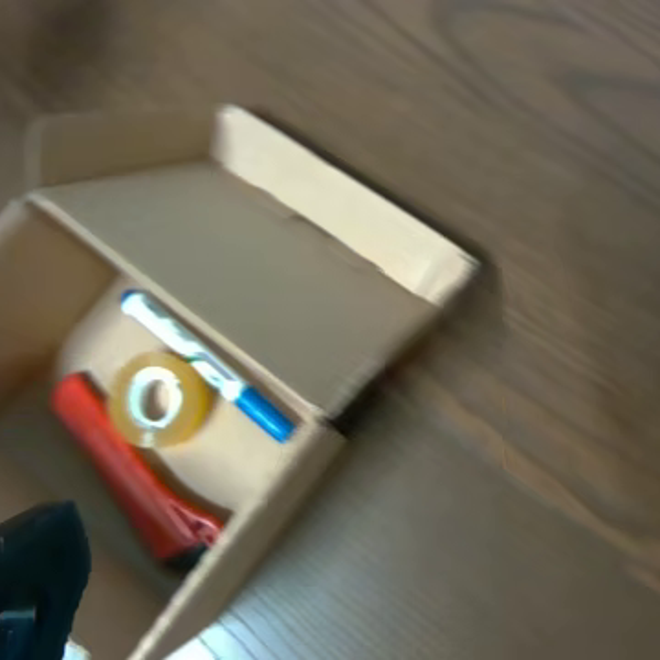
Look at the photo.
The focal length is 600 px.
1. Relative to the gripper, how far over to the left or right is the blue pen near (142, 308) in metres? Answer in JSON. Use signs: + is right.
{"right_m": -0.149}
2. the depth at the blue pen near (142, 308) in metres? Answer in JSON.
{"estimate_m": 0.368}
